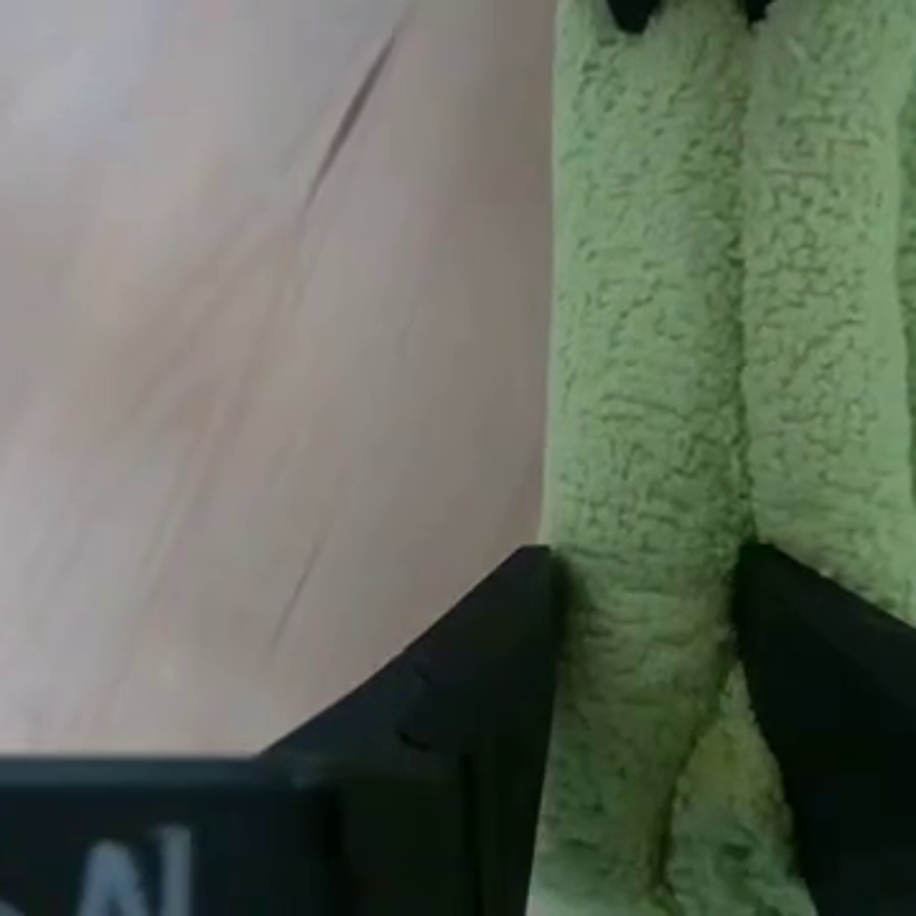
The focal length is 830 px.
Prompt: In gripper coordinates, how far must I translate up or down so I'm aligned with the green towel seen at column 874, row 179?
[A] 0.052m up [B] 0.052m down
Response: A

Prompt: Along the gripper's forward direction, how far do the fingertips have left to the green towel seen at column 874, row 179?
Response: 0.015m

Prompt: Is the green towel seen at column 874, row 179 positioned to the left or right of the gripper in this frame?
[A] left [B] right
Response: B

